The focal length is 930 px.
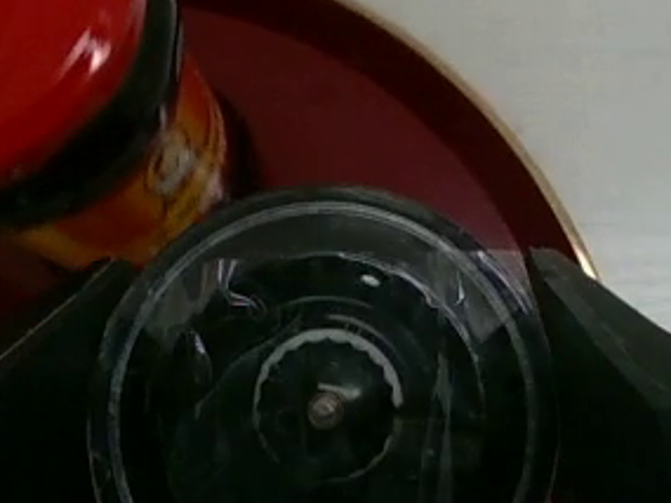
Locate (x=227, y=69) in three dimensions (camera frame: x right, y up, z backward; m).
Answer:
(-0.033, 0.055, -0.278)

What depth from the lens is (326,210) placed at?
4.41 inches

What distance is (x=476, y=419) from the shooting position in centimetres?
10.4

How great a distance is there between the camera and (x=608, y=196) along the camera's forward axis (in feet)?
0.871

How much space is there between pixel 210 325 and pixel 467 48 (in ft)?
0.625

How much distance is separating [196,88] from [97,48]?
6.4cm

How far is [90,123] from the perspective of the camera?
14.5 centimetres

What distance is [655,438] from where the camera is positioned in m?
0.079

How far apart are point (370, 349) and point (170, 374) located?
0.96 inches

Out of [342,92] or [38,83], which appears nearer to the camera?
[38,83]

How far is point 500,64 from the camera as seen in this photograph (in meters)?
0.276

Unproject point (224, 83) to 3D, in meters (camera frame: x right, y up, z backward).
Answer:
(-0.033, 0.051, -0.278)

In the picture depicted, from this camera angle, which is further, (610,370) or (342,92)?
(342,92)

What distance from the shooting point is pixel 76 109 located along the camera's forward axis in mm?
141

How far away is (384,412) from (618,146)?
0.609 feet

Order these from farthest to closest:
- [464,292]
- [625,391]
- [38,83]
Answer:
[38,83] → [464,292] → [625,391]

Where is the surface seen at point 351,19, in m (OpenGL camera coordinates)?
(0.005, 0.066, -0.259)

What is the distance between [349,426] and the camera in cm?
10.6

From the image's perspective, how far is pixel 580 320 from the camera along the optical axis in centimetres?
10.0

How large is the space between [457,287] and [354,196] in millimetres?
17

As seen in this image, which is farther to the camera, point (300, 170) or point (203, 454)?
point (300, 170)

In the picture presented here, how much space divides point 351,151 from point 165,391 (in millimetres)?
166

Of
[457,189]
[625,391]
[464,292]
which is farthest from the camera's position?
[457,189]
